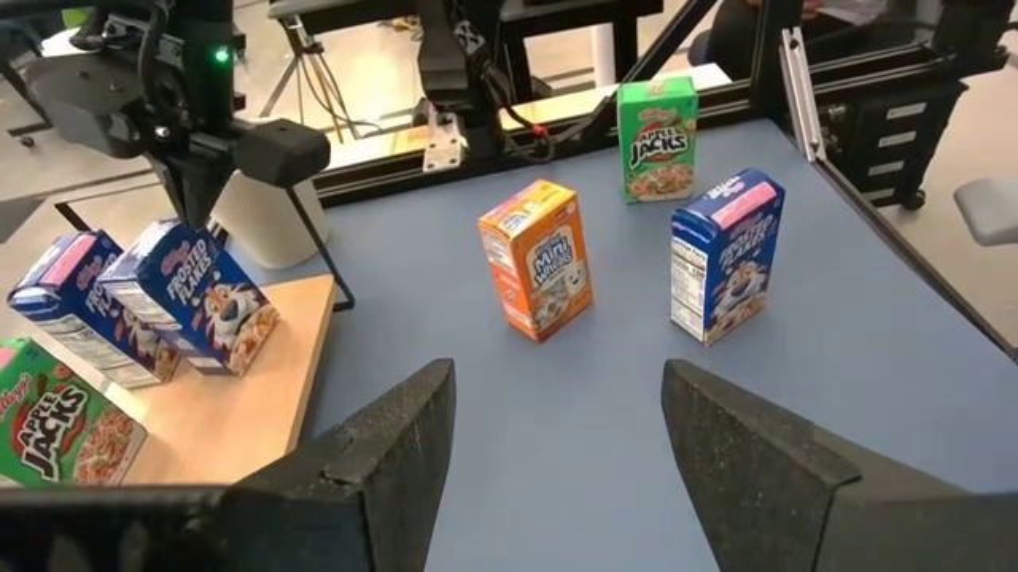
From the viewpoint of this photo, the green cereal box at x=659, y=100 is 48 centimeters away.
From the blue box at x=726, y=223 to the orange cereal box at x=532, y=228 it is 14 centimeters.
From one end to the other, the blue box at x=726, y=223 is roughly 13 centimeters.
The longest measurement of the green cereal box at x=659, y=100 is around 12 centimeters.
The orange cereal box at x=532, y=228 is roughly 8 centimeters across.
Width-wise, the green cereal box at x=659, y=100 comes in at 7 centimeters.
